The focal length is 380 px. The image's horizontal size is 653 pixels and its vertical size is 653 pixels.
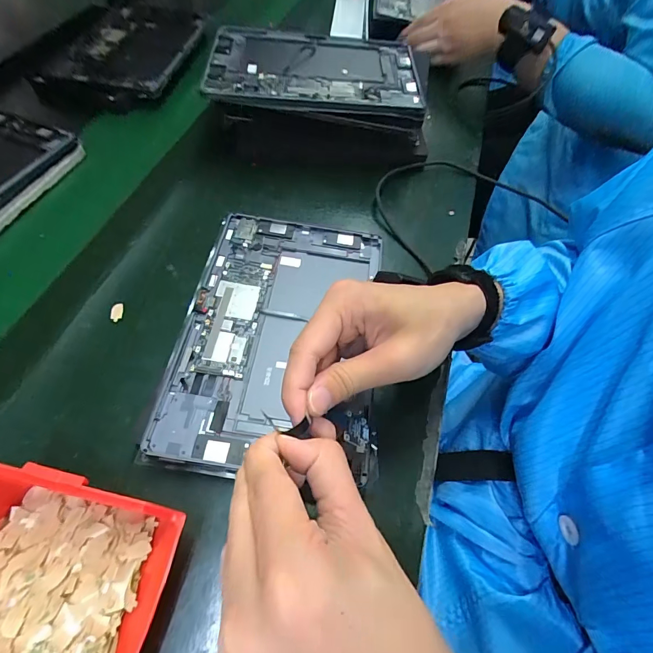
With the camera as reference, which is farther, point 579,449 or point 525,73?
point 525,73

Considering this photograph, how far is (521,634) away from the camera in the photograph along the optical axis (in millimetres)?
333

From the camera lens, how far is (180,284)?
0.40 m

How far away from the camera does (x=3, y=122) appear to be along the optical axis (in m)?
0.46

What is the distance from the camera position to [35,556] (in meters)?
0.25

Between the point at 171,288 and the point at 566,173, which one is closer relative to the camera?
the point at 171,288

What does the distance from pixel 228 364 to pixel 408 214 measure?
29.5 centimetres

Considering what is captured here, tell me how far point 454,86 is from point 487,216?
0.949 feet

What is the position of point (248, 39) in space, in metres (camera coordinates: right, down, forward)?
(-0.100, -0.368, 0.492)

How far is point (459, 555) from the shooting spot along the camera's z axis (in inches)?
14.77

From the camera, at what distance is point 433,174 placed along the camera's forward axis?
501 mm

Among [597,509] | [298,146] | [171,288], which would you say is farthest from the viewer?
[298,146]

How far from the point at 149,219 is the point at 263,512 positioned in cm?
36.0

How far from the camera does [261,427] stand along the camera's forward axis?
29.9 cm

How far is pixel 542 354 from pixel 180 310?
0.33 m

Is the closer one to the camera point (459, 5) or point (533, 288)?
point (533, 288)

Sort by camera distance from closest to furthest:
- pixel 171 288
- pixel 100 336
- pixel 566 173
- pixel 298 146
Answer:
pixel 100 336
pixel 171 288
pixel 298 146
pixel 566 173

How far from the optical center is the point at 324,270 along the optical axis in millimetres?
389

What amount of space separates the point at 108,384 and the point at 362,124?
15.47 inches

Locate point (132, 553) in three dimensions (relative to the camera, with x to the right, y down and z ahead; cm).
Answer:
(-13.0, 15.2, 25.7)

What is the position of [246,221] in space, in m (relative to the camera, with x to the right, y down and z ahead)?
(-0.085, -0.111, 0.408)

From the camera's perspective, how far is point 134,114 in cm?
53.9

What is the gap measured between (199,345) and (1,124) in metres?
0.40
